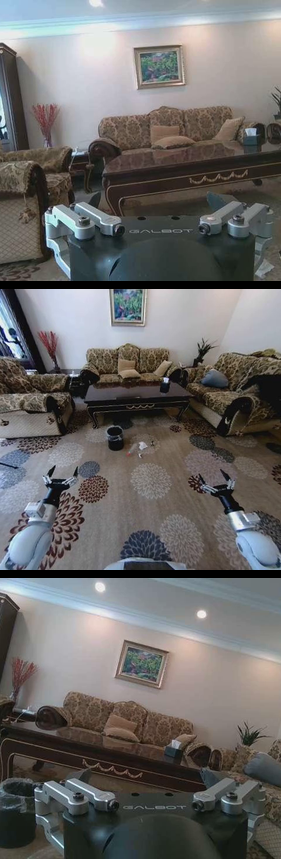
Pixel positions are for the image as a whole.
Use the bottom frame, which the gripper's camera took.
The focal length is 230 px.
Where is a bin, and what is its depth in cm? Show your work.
Position in the image: (13, 812)
Opposite edges: (12, 777), (12, 848)
Apparent size = 848 - 777 = 71 px
Actual size ~ 35.6 cm
Distance from the camera = focal length * actual size / apparent size = 230 * 35.6 / 71 = 115.3 cm
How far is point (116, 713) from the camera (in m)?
3.59
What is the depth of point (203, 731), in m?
3.96
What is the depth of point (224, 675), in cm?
398.4
